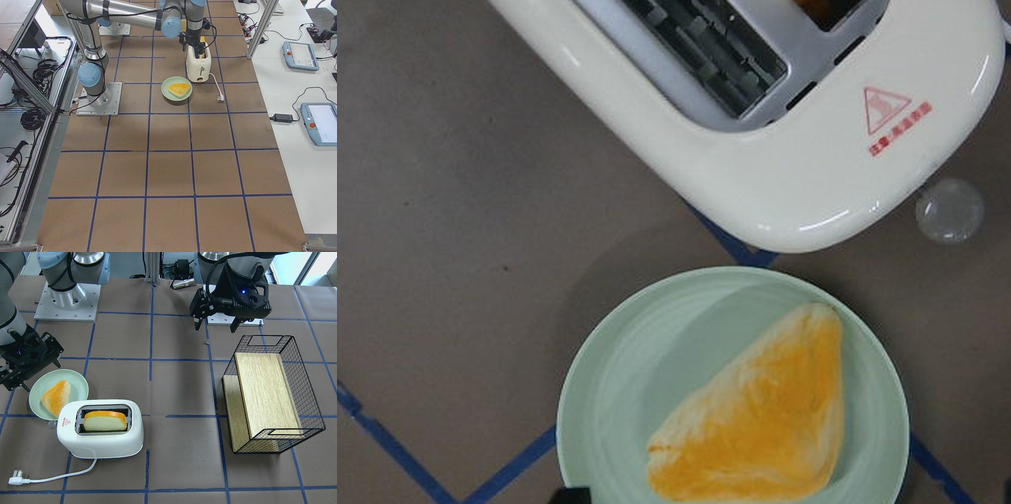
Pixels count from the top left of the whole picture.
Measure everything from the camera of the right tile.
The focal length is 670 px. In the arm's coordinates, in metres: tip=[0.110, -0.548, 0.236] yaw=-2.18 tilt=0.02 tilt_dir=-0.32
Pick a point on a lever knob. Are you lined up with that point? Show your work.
Lever knob: at (951, 212)
Spot straight below the gripper: (769, 331)
Gap right in the image ≈ 0.104 m
Gap up in the image ≈ 0.064 m
Image right, in the arm's axes = (cos(yaw), sin(yaw)) = (cos(-2.18), sin(-2.18)) = (-0.572, -0.820)
Image up, in the arm's axes = (-sin(yaw), cos(yaw)) = (0.820, -0.572)
Move = gap right × image right + gap up × image up = 0.104 × (-0.572, -0.820) + 0.064 × (0.820, -0.572) = (-0.007, -0.122) m
New position = tip + move = (0.110, -0.548) + (-0.007, -0.122) = (0.103, -0.670) m
Distance to move = √((-0.007)² + (-0.122)²) = 0.122 m
Lined up (within 0.02 m)? 0.122 ≥ 0.02, so no
